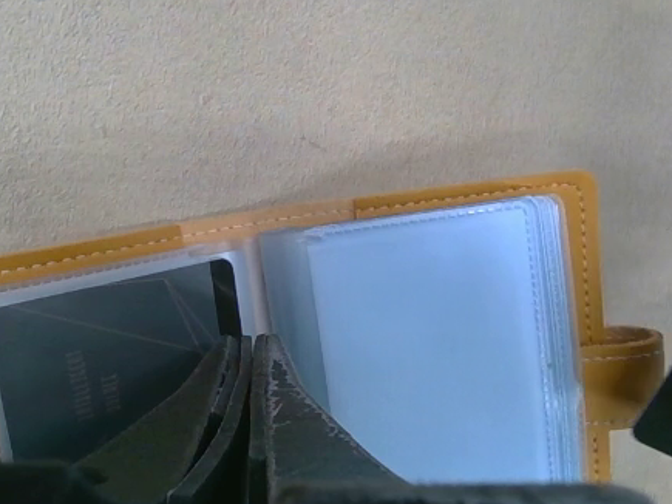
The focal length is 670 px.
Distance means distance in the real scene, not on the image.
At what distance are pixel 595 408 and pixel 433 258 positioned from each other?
0.180 feet

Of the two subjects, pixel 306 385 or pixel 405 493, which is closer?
pixel 405 493

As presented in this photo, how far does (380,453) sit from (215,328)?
4.7 centimetres

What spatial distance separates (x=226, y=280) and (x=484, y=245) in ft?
0.193

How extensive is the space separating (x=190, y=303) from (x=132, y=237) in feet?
0.063

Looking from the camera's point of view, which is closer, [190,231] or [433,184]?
[190,231]

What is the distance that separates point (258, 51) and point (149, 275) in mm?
58

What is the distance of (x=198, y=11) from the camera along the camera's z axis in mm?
145

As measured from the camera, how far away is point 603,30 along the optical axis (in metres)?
0.212

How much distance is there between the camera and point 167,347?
14.2 cm

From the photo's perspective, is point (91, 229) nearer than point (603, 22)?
Yes

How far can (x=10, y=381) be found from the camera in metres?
0.124

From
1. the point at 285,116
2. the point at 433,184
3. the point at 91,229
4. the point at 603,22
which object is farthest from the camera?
the point at 603,22

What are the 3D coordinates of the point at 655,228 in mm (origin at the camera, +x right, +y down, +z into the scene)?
(108, -8, 233)

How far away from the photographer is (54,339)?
128mm

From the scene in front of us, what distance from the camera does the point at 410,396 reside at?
15.4cm

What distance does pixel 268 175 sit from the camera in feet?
0.517

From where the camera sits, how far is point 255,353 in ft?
0.416

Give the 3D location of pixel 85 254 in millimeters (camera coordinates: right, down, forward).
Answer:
(-52, 0, 135)

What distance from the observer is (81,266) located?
5.24 inches

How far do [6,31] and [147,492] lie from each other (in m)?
0.102

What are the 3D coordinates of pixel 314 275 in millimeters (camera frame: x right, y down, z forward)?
(-5, 5, 147)

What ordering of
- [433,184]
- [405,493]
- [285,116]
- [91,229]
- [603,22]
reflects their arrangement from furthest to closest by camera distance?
[603,22] → [433,184] → [285,116] → [91,229] → [405,493]
